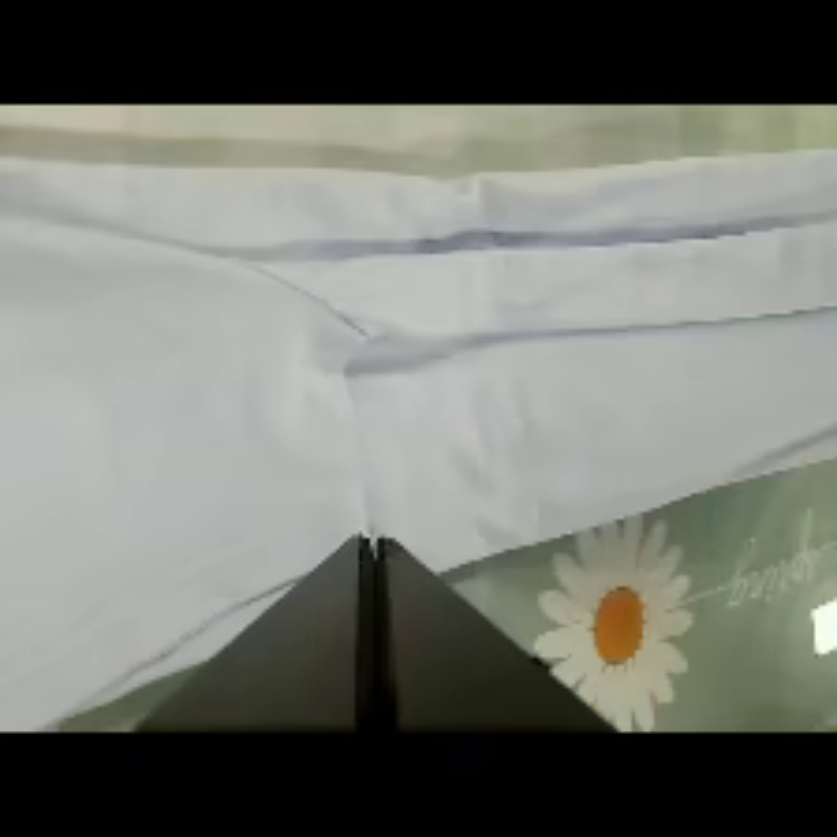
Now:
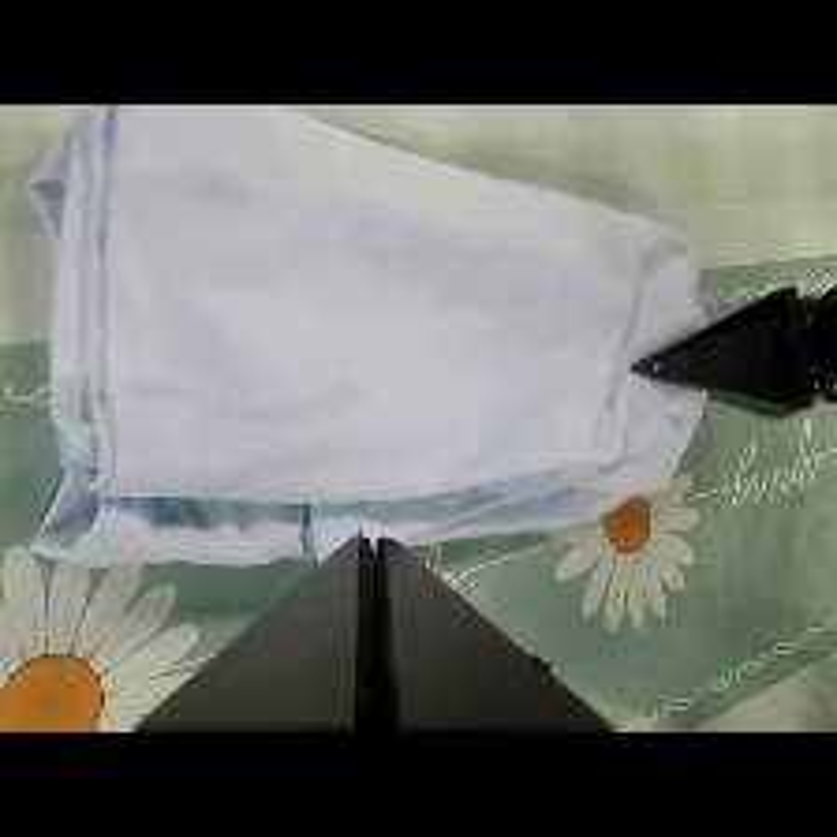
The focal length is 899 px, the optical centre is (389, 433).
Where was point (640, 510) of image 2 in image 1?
[633, 615]
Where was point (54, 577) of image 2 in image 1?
out of view
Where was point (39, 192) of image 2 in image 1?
out of view
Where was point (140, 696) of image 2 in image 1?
out of view
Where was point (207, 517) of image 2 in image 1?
hidden
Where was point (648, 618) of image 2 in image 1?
hidden
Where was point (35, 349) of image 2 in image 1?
out of view
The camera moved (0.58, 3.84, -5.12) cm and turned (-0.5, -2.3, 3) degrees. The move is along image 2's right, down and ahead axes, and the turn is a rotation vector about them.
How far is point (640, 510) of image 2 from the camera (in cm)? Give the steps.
Match in image 1: (633, 615)
Lens distortion: small
Corrected for the turn = (633, 615) rotated by (0.5, 2.3, -3) degrees = (681, 595)
Parallax in y = 595 − 510 = 85 px
Pixels from centre = 595 − 433 = 162 px
Depth = (focal length × move down − pixels from centre × move ahead) / parallax = (899 × 3.84 − 162 × (-5.12)) / 85 = (3452.16 − (-829.44)) / 85 = 4281.6 / 85 = 50.4 cm
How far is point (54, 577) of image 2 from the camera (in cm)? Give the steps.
Match in image 1: out of view, so can't triangulate
Estimated depth ≈ 32.9 cm
